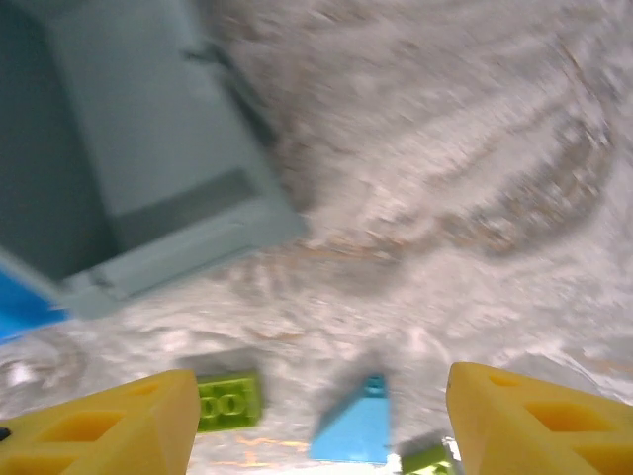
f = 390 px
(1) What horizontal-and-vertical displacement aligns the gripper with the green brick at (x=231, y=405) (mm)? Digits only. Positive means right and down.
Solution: -56, 132
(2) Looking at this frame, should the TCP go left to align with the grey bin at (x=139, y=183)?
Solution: Yes.
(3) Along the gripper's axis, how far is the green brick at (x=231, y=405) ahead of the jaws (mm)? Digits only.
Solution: 110
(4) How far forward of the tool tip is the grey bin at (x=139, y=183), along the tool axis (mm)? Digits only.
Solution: 206
